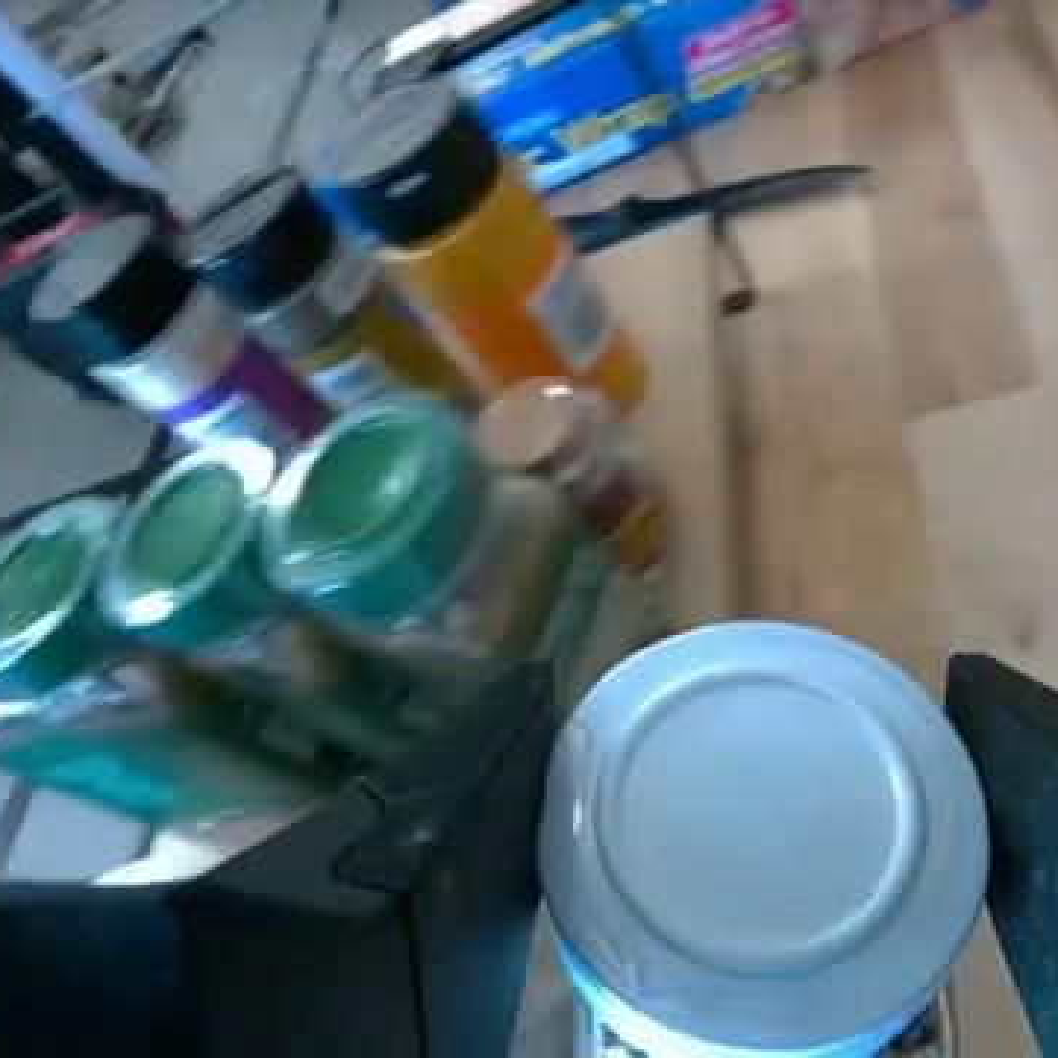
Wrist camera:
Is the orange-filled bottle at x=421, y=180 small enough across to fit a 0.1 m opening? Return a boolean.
true
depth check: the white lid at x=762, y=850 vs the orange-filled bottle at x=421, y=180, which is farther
orange-filled bottle
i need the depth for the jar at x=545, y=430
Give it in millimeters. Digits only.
238
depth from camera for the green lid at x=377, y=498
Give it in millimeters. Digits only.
172
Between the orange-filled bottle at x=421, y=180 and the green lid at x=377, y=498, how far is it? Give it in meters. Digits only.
0.111
